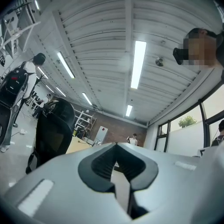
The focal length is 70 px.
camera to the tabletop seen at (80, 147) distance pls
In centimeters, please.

Around 73.9 centimeters

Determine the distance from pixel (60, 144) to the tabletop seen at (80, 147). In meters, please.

Around 0.603 meters

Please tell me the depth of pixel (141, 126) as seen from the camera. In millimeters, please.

Around 3352 millimeters

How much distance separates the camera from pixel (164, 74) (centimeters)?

Around 100.9 centimeters

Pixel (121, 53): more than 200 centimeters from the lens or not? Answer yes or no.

No

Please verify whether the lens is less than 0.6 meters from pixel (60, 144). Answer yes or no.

Yes

